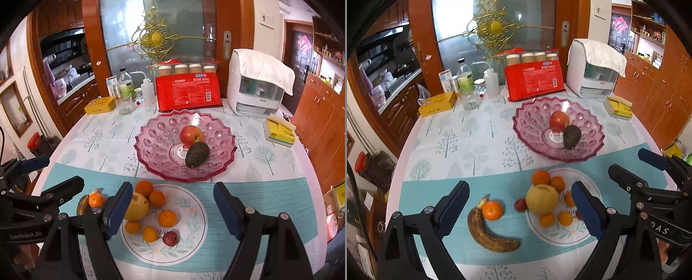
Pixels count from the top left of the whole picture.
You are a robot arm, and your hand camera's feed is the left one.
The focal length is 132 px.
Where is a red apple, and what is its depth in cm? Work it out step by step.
Location: (191, 134)
Opposite edges: (180, 139), (201, 131)
Apparent size = √((201 − 180)² + (139 − 131)²) = 22 px
Actual size ≈ 6.7 cm
Distance from the camera = focal length × actual size / apparent size = 132 × 6.7 / 22 = 40.2 cm
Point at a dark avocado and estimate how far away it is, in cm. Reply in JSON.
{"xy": [197, 154], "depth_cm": 32.9}
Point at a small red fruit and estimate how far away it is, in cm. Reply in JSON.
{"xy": [170, 238], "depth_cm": 21.5}
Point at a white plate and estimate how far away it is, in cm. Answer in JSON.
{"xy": [194, 226], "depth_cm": 25.3}
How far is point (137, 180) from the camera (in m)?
0.342
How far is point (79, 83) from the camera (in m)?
1.224
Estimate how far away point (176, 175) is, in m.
0.286
